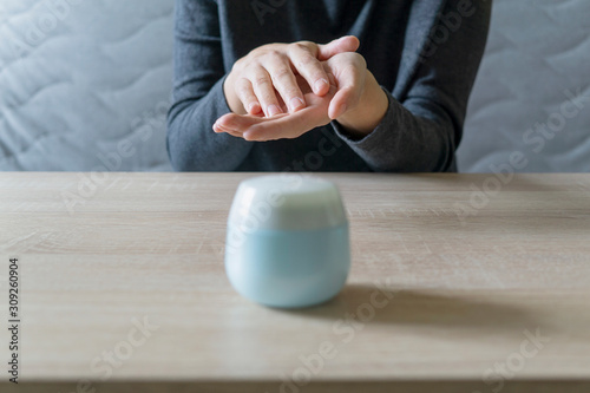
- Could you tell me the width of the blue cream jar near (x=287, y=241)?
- 2.7 inches
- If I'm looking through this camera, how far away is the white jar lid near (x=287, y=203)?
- 17.7 inches
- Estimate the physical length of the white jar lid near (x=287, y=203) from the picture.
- 2.4 inches
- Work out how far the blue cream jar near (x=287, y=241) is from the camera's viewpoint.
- 17.6 inches
